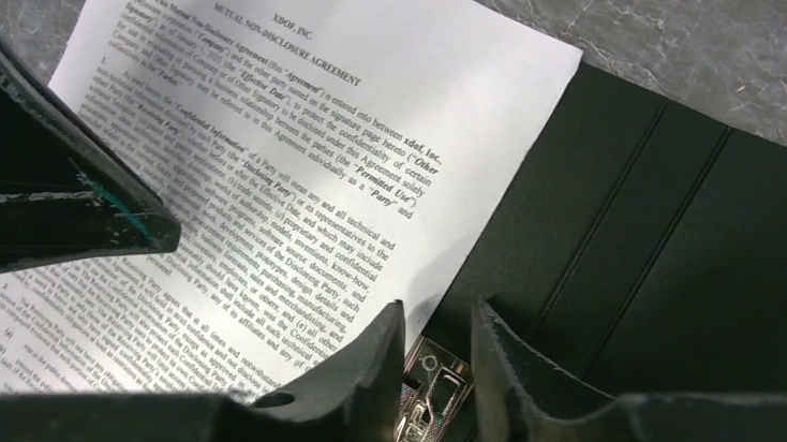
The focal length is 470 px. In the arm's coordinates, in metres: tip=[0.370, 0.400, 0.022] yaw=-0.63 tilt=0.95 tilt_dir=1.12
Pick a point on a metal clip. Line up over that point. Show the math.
Metal clip: pixel (436, 386)
Spot straight below the gripper: (444, 309)
Error right in the image ~ -0.003 m
Error up in the image ~ -0.026 m
Image right, in the arm's axes = (cos(yaw), sin(yaw)) = (cos(-0.63), sin(-0.63)) = (0.808, -0.589)
Image up, in the arm's axes = (-sin(yaw), cos(yaw)) = (0.589, 0.808)
Move = error right * image right + error up * image up = -0.003 * (0.808, -0.589) + (-0.026) * (0.589, 0.808) = (-0.018, -0.019) m
New position = tip + move = (0.370, 0.400) + (-0.018, -0.019) = (0.352, 0.381) m
Distance to move = sqrt((-0.018)**2 + (-0.019)**2) = 0.026 m
Already lined up (within 0.02 m)? 0.026 >= 0.02, so no
